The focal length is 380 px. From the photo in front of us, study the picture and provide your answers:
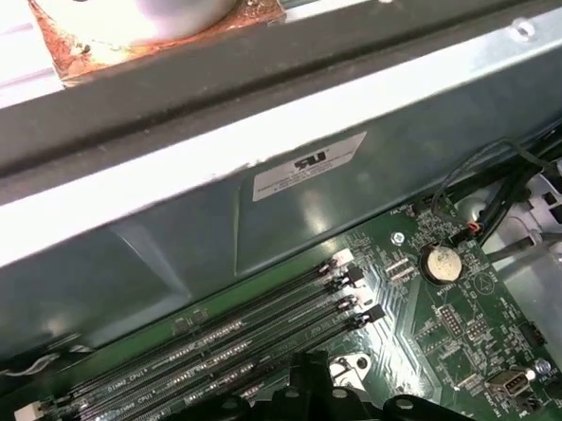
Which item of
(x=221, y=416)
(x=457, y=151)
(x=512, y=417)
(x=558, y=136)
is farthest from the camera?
(x=558, y=136)

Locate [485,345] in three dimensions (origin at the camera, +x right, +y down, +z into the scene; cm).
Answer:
(11.0, 7.2, 19.6)

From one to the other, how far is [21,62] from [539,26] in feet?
0.936

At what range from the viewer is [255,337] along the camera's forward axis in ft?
0.595

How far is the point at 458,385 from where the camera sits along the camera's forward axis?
187mm

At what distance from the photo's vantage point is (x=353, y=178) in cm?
12.5

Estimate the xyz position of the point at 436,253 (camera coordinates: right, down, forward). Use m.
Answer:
(0.085, 0.024, 0.204)

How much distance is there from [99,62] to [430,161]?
0.210m

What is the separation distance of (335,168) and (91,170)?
72mm

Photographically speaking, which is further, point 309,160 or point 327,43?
point 309,160

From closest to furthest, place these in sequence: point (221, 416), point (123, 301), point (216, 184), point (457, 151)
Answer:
1. point (216, 184)
2. point (221, 416)
3. point (123, 301)
4. point (457, 151)

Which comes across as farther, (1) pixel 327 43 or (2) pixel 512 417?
(2) pixel 512 417

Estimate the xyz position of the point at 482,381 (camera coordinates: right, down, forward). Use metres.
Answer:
(0.105, 0.089, 0.189)

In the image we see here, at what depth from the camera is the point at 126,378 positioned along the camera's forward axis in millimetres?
168

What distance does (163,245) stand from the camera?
3.88 inches

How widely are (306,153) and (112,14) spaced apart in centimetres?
20.9

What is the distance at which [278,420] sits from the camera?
0.264 feet

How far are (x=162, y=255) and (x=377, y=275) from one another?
130 millimetres

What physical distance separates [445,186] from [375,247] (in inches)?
2.31

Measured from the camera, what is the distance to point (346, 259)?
0.185 meters

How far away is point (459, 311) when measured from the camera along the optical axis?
201 millimetres

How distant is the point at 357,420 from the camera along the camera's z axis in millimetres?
80

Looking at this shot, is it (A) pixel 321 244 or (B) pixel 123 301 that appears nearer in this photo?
(B) pixel 123 301
